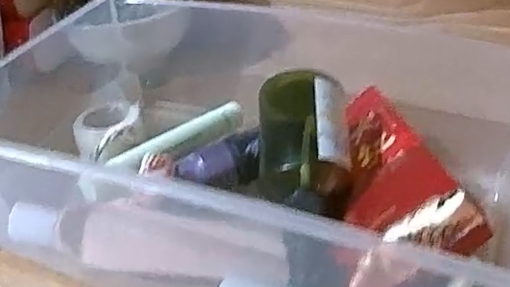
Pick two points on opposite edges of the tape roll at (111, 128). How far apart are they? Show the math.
Actual size ≈ 3.8 cm
Edges: (74, 140), (142, 123)
Apparent size = sqrt((142 - 74)^2 + (140 - 123)^2) = 70 px
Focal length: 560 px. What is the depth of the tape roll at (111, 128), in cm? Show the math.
Depth = focal length * actual size / apparent size = 560 * 3.8 / 70 = 30.4 cm
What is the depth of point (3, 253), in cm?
27.8
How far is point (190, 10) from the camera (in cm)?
30.7
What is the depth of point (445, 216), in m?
0.18
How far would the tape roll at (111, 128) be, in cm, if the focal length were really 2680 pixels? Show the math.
Depth = focal length * actual size / apparent size = 2680 * 3.8 / 70 = 145.5 cm
